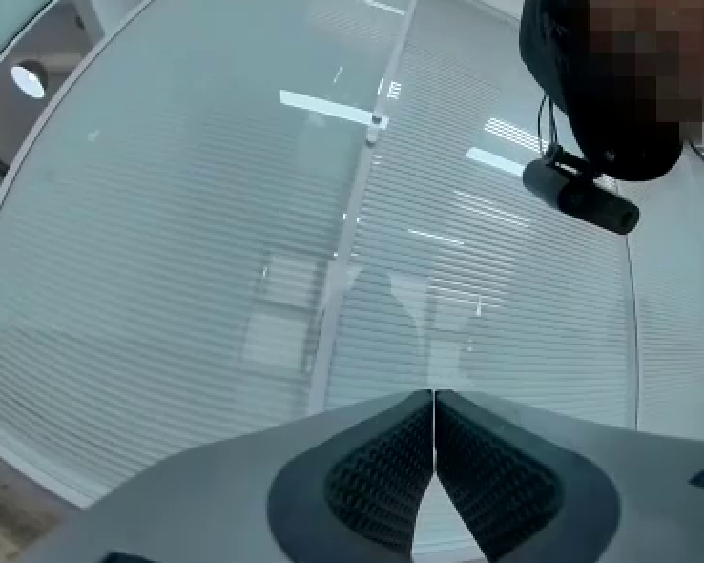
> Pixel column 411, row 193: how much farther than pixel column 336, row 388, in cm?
10.7cm.
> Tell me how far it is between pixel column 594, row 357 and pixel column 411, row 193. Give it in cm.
77.8cm.
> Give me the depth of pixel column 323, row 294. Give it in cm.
66.2cm.
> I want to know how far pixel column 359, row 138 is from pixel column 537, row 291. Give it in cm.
67.7cm.
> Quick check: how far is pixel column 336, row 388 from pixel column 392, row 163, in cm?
58.8cm.
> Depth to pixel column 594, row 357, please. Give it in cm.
69.4cm.
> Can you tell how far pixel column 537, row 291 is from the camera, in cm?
71.9cm.
